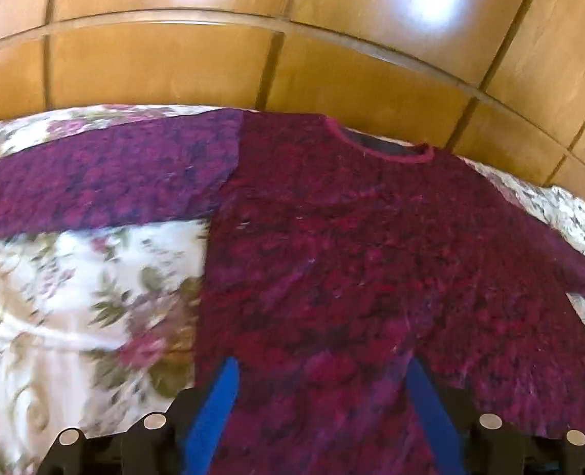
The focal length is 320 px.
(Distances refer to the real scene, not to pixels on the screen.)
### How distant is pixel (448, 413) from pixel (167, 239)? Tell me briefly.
Close to 0.217 m.

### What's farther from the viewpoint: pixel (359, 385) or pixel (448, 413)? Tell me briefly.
I'd go with pixel (359, 385).

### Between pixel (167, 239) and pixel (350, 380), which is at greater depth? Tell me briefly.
Pixel (167, 239) is the more distant one.

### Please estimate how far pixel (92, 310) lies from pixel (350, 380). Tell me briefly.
Somewhere around 0.164 m.

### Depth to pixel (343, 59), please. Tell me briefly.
The depth is 0.454 m.

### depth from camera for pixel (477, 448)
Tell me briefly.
0.055 m.

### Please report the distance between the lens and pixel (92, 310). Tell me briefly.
0.169 m.

